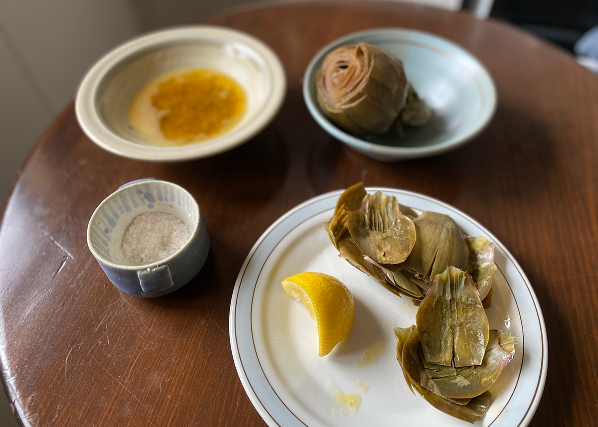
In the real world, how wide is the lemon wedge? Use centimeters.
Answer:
3.1
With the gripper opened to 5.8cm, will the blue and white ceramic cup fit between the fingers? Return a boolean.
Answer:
false
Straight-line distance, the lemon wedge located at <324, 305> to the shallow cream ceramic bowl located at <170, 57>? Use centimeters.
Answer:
32.7
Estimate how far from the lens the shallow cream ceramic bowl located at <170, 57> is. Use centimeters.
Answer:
57.1
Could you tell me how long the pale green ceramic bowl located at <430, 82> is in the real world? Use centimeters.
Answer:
17.8
